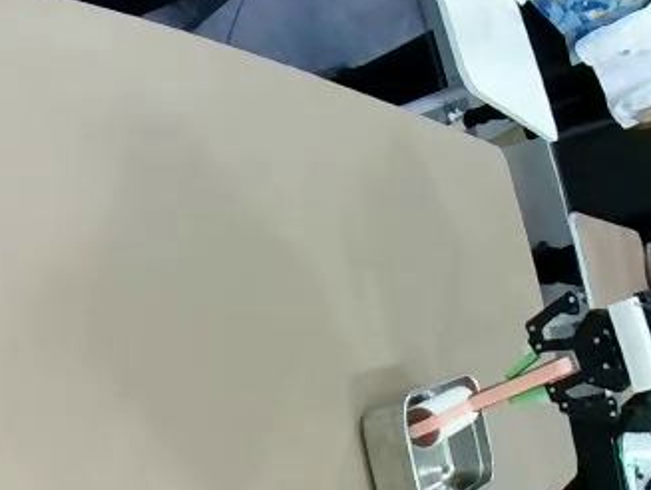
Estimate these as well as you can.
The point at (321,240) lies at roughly 704 mm from the camera.
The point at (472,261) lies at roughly 1012 mm from the camera.
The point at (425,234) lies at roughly 903 mm from the camera.
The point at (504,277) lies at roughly 1107 mm from the camera.
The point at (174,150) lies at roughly 566 mm from the camera.
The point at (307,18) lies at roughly 2627 mm from the camera.
